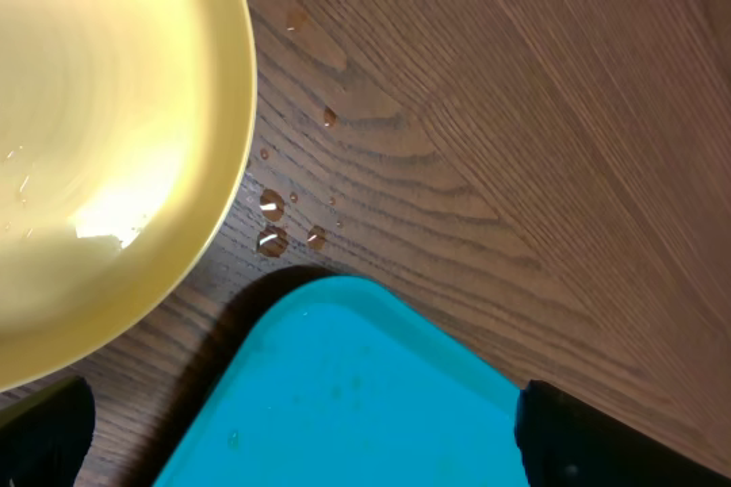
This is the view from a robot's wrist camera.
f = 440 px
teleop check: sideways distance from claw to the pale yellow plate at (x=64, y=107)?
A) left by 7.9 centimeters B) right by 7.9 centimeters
A

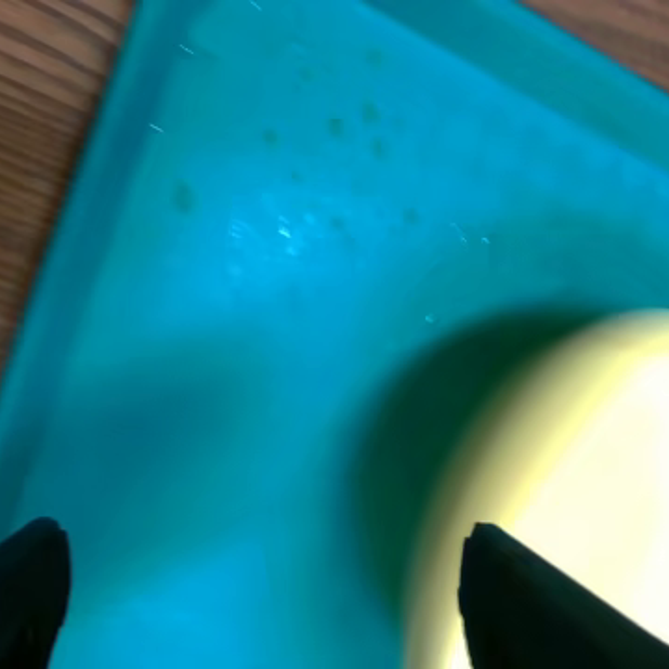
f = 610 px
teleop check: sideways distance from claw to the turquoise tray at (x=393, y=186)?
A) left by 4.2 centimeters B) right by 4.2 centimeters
B

